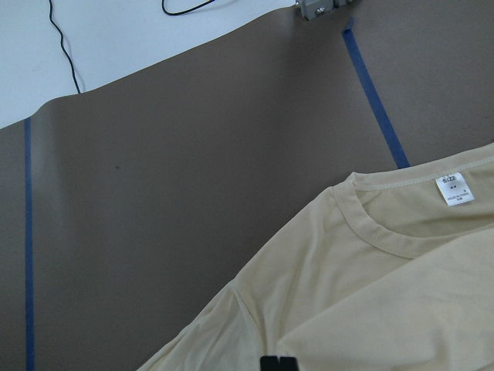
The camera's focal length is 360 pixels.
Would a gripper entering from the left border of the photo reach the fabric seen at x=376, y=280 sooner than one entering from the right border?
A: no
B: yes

A

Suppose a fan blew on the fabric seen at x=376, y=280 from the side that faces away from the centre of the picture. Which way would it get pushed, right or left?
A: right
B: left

B

